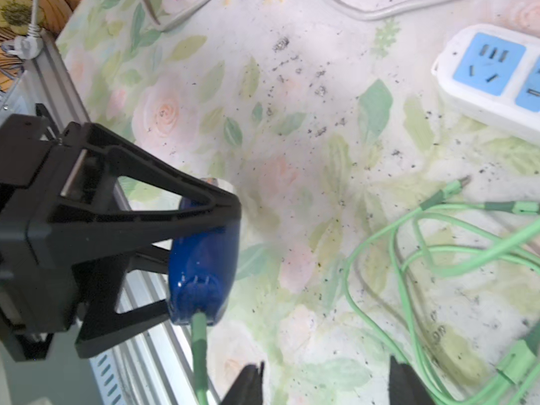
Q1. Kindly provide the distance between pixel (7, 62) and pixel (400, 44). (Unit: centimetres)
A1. 66.7 cm

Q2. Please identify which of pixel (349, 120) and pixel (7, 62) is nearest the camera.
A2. Pixel (349, 120)

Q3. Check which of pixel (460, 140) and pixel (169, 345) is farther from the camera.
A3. Pixel (169, 345)

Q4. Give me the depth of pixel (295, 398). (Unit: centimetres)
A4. 27.5 cm

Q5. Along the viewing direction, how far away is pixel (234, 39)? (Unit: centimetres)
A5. 37.2 cm

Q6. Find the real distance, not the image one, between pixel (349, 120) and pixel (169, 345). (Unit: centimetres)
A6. 27.0 cm

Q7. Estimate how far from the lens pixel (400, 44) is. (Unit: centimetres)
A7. 26.3 cm

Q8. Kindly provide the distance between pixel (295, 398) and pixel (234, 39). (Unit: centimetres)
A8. 33.3 cm

